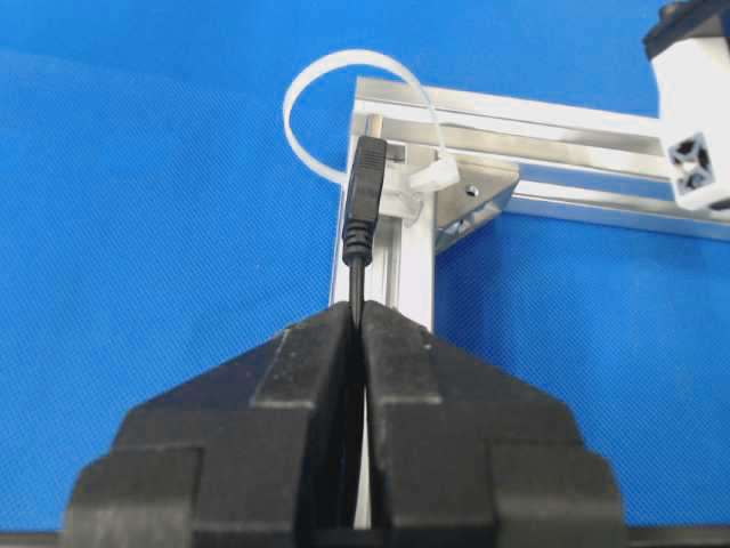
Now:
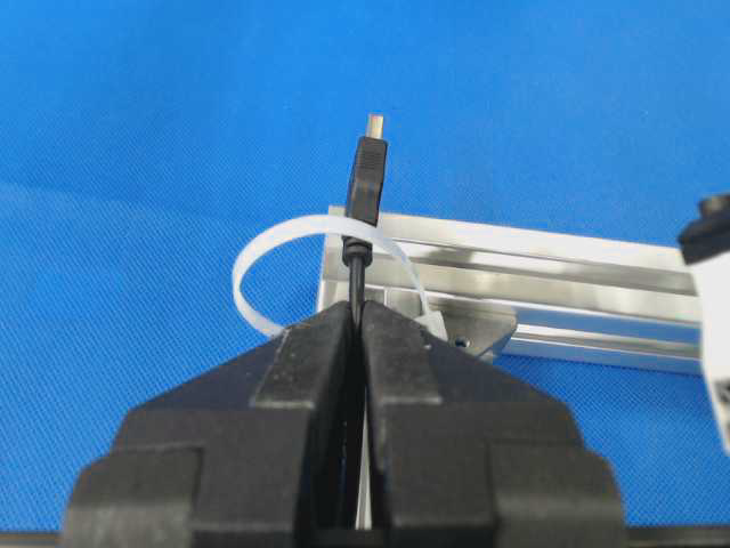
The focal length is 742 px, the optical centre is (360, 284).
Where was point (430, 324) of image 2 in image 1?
[446, 168]
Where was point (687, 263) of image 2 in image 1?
[649, 58]
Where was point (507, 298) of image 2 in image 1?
[512, 155]
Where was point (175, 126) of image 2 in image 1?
[218, 16]
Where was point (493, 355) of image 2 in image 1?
[495, 210]
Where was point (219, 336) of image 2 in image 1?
[261, 191]
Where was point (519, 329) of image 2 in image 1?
[521, 186]
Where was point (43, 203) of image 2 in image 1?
[105, 79]
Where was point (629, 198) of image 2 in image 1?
[629, 88]
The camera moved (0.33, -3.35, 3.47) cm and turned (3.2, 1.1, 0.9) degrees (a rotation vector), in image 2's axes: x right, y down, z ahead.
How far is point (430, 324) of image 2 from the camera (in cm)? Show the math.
In image 1: (446, 168)
Lens distortion: small
Without the rotation = (446, 168) rotated by (-3.2, -1.1, -0.9) degrees = (430, 209)
Shift in y = 209 − 324 = -115 px
Pixels from centre = 209 − 284 = -75 px
Depth = (focal length × move down − pixels from centre × move ahead) ÷ shift = (742 × (-3.35) − (-75) × 3.47) ÷ (-115) = (-2485.7 − (-260.25)) ÷ (-115) = -2225.45 ÷ (-115) = 19.4 cm
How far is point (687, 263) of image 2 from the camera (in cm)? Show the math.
In image 1: (649, 58)
Lens distortion: small
Without the rotation = (649, 58) rotated by (-3.2, -1.1, -0.9) degrees = (625, 100)
Shift in y = 100 − 263 = -163 px
Pixels from centre = 100 − 284 = -184 px
Depth = (focal length × move down − pixels from centre × move ahead) ÷ shift = (742 × (-3.35) − (-184) × 3.47) ÷ (-163) = (-2485.7 − (-638.48)) ÷ (-163) = -1847.22 ÷ (-163) = 11.3 cm
